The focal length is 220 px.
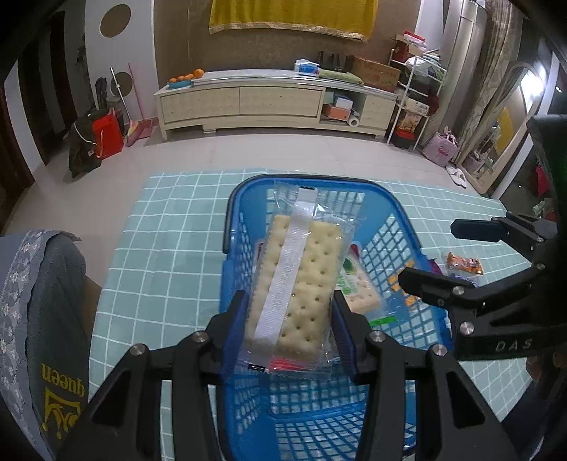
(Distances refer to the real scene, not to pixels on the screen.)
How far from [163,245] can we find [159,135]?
4.955ft

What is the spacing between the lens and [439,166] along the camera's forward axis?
1.471m

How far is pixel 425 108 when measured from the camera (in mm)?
1193

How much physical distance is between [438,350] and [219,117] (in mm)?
1542

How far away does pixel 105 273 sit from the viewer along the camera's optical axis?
0.692 metres

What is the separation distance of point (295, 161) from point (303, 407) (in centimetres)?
119.0

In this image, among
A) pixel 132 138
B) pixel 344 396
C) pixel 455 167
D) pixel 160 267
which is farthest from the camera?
pixel 455 167

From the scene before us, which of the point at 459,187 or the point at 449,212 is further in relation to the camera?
the point at 459,187

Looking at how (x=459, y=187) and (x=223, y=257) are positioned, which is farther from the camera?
(x=459, y=187)

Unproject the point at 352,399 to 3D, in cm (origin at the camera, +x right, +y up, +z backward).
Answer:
(7.8, -19.3, -19.9)

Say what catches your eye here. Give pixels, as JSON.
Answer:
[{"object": "clear-wrapped cracker pack", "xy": [296, 279]}, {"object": "blue lattice plastic basket", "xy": [244, 219]}]

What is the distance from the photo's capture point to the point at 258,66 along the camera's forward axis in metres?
1.256

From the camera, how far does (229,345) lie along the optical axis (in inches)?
3.05

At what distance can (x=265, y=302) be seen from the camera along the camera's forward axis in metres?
0.125

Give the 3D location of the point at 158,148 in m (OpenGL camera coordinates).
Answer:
(-0.885, 0.616, -1.220)

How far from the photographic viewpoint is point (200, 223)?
0.334 metres

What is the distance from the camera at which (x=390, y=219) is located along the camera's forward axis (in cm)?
23.5

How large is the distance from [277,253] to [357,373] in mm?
87
